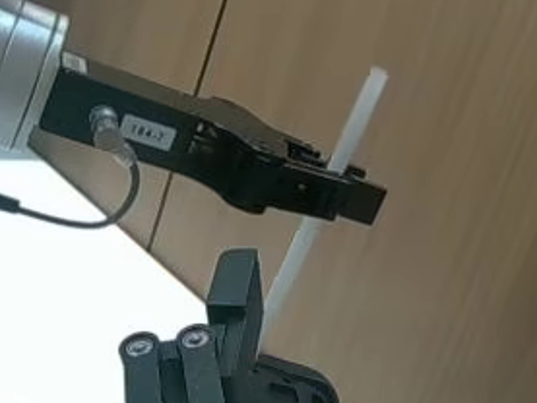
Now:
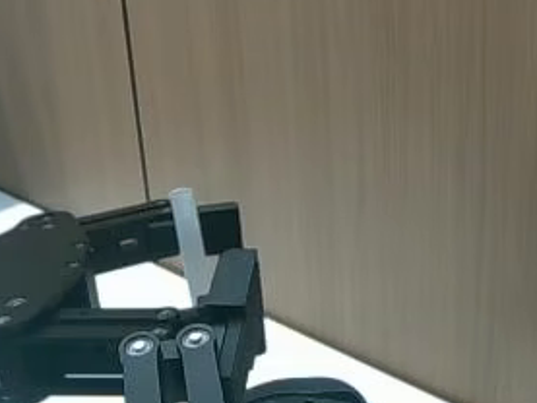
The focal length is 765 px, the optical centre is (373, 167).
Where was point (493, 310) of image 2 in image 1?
[452, 381]
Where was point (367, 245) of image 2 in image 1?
[361, 292]
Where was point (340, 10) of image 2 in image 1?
[414, 92]
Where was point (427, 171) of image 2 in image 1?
[438, 245]
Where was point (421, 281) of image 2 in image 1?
[397, 338]
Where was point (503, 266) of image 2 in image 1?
[474, 344]
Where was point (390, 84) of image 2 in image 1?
[434, 164]
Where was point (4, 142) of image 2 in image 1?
hidden
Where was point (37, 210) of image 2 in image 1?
[57, 174]
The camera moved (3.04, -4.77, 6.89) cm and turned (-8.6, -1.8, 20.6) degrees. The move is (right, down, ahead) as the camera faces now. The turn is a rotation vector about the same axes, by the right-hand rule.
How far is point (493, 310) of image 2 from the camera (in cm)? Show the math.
In image 1: (452, 381)
Lens distortion: small
Without the rotation = (452, 381) rotated by (8.6, 1.8, -20.6) degrees = (522, 220)
Shift in y = 220 - 310 = -90 px
Pixels from centre = 220 - 167 = 53 px
Depth = (focal length * move down - pixels from centre * move ahead) / shift = (765 * (-4.77) - 53 * 6.89) / (-90) = (-3649.05 - 365.17) / (-90) = -4014.22 / (-90) = 44.6 cm
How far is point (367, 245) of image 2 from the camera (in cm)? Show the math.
In image 1: (361, 292)
Lens distortion: small
Without the rotation = (361, 292) rotated by (8.6, 1.8, -20.6) degrees = (408, 171)
Shift in y = 171 - 245 = -74 px
Pixels from centre = 171 - 167 = 4 px
Depth = (focal length * move down - pixels from centre * move ahead) / shift = (765 * (-4.77) - 4 * 6.89) / (-74) = (-3649.05 - 27.56) / (-74) = -3676.61 / (-74) = 49.7 cm
